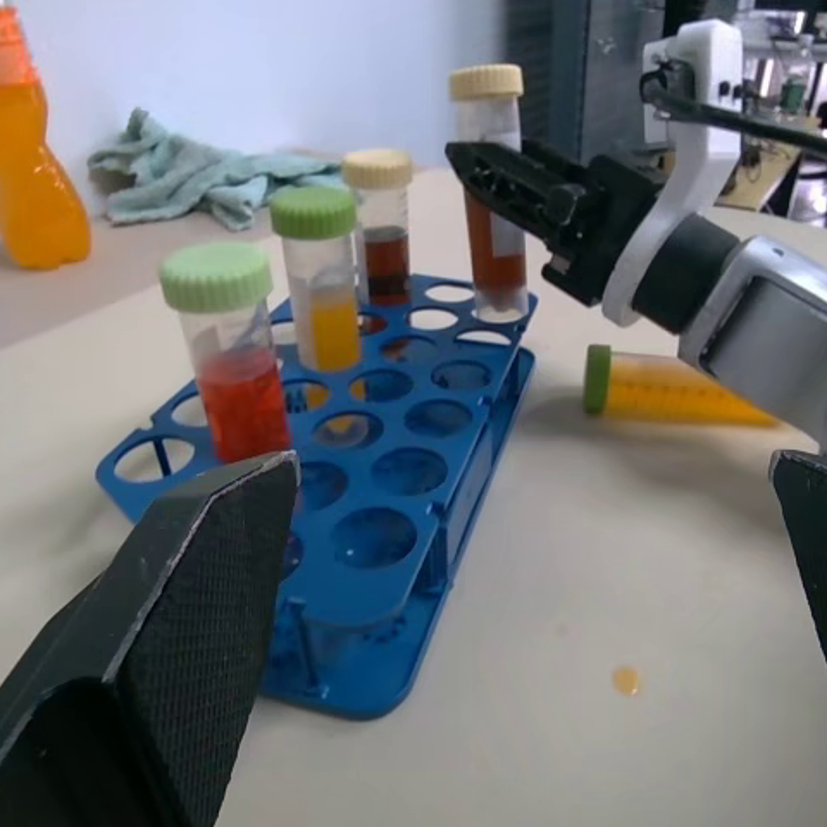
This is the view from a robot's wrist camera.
### Before I do anything, I need to know how wide the green cap at (x=221, y=276) is. Roughly is fine.
Looks like 3 centimetres.

### Find the distance between the green cap at (x=221, y=276) and the camera. Roughly is fine.
Roughly 21 centimetres from the viewpoint.

